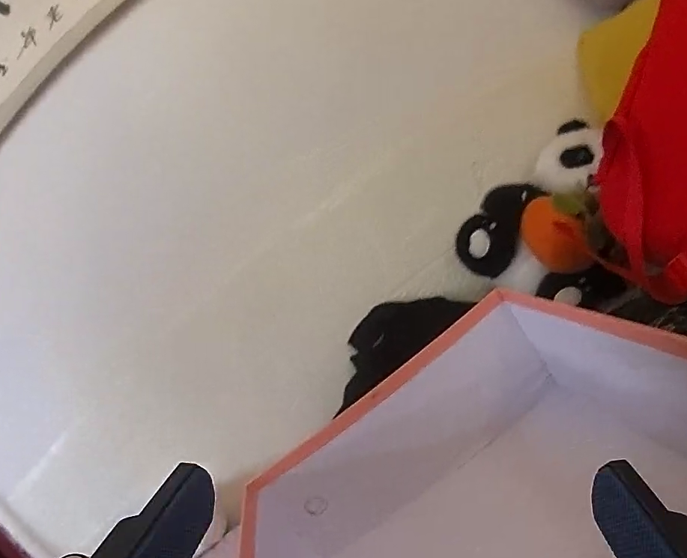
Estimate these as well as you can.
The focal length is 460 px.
From the lens, the panda plush @ (540,231) is about 50 cm away.
The photo places the spot at (327,368) at a depth of 73 cm.
In the real scene, the spot at (453,43) and the panda plush @ (540,231) are separated by 38 cm, point to point.
Going straight from the spot at (327,368) to the spot at (459,407) covers 34 cm.
The camera depth at the spot at (282,112) is 68 cm.
Measured from the camera, the spot at (89,480) is 74 cm away.
Comparing how far the spot at (455,117) and the spot at (459,407) are from the camera, the nearer is the spot at (459,407).
